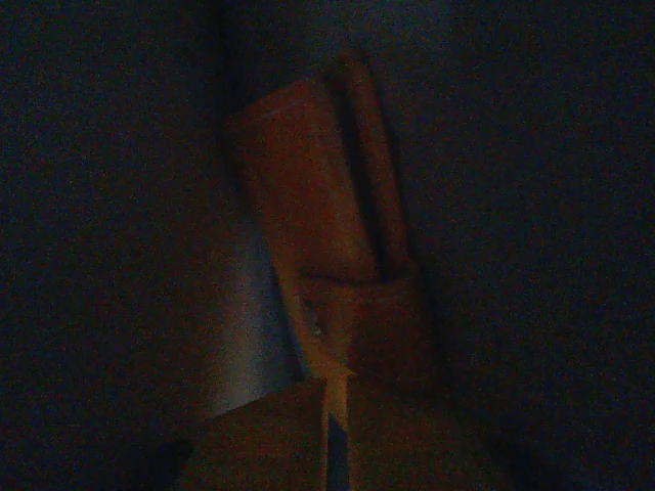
farther target (the point at (528, 474), the point at (305, 393)): the point at (305, 393)
the point at (353, 421) z distance from camera: 73mm
the point at (393, 451) z distance from camera: 60mm
